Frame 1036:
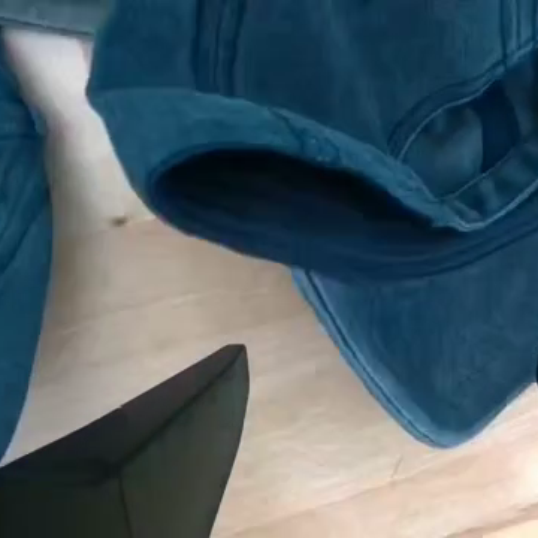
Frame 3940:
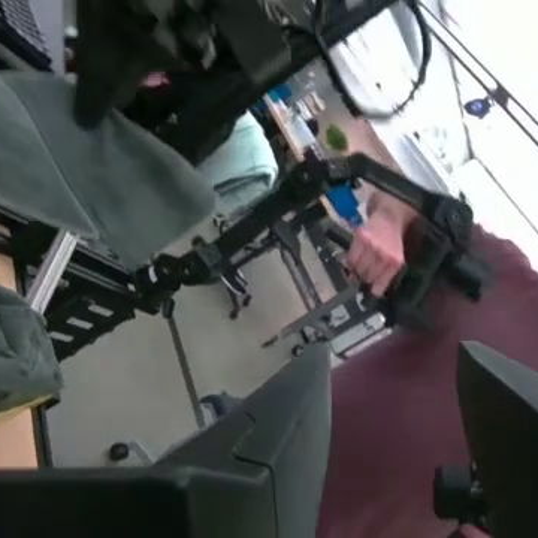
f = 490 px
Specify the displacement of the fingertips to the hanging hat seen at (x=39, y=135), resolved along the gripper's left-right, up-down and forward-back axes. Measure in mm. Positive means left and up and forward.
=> (+193, +35, +202)
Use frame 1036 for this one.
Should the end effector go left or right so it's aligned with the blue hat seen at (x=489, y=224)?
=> right
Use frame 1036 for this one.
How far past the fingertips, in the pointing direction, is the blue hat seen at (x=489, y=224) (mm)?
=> 65
